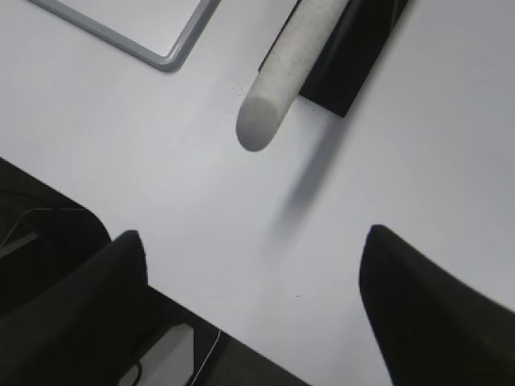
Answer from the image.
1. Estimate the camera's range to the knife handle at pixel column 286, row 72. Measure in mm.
162
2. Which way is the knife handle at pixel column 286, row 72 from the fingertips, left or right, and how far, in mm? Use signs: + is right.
14
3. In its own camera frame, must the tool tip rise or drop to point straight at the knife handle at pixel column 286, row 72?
up
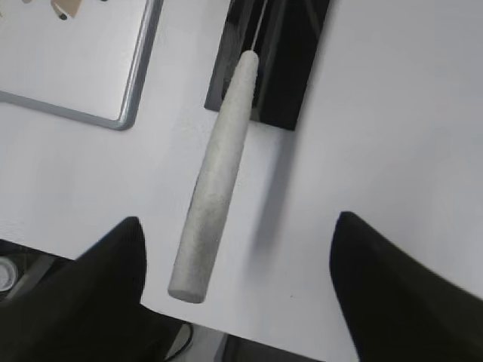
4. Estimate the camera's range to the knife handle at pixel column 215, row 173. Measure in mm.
170
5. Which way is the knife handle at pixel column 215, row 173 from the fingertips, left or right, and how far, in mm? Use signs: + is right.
-10
